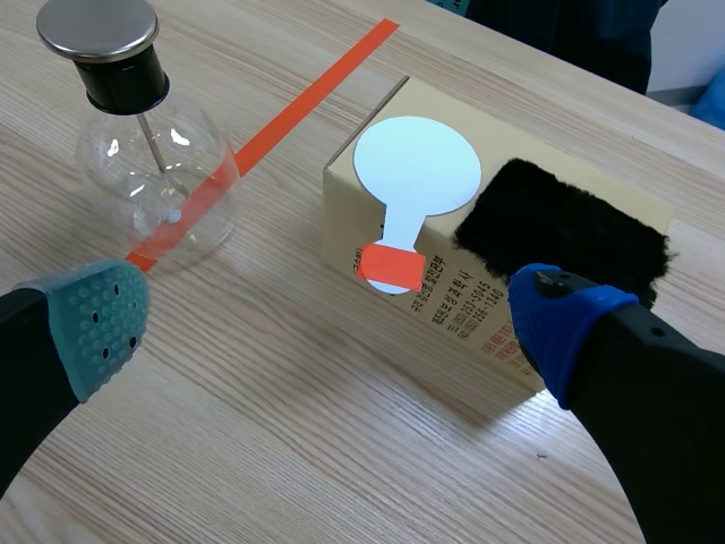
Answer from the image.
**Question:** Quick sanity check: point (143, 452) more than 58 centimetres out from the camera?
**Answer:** nope

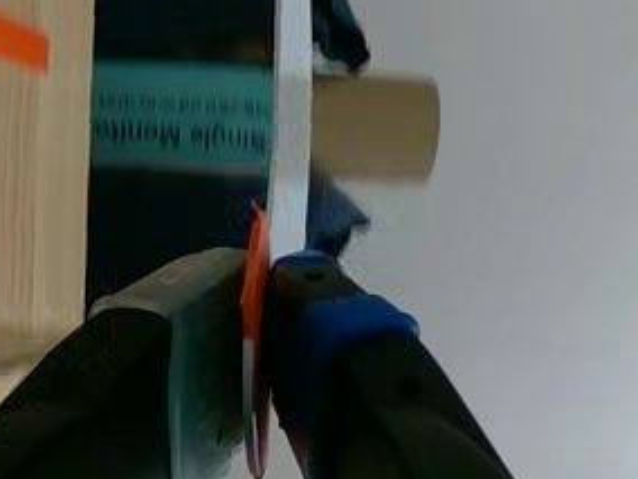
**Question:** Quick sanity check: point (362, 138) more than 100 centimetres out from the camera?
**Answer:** nope

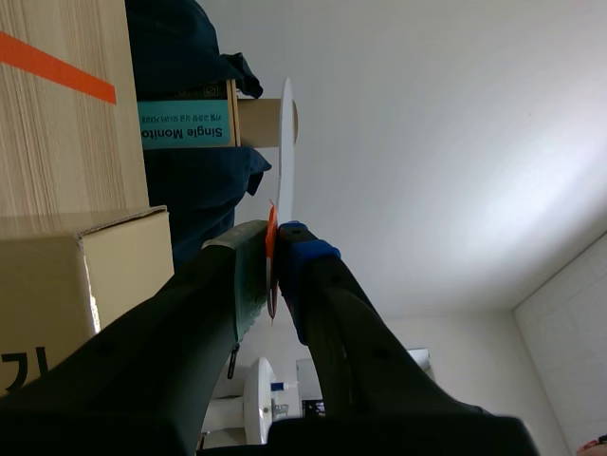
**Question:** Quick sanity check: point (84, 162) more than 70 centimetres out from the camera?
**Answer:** nope

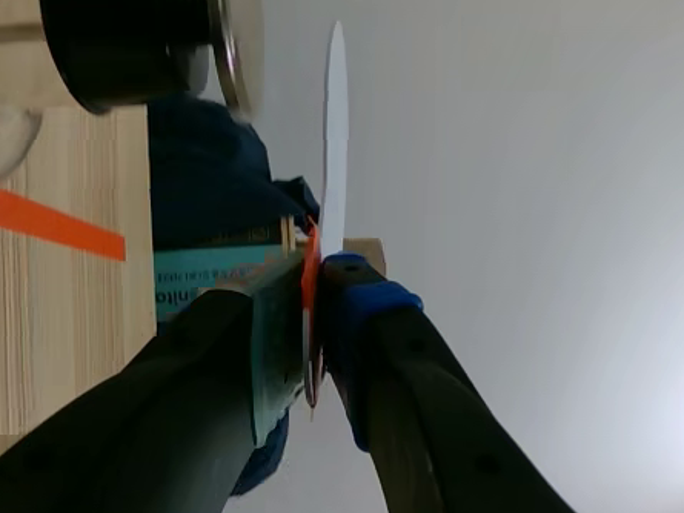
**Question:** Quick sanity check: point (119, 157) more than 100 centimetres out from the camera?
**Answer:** nope

